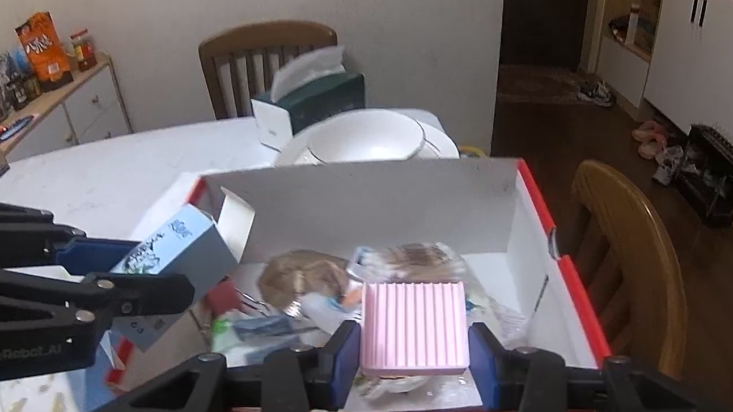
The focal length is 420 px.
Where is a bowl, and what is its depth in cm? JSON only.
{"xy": [360, 135], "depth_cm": 43.7}
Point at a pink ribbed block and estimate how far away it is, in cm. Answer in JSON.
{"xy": [414, 325], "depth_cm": 15.2}
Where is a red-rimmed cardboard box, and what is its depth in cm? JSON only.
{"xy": [483, 207], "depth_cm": 36.6}
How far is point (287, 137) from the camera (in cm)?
52.5
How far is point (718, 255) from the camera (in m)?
1.44
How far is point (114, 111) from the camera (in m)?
1.10
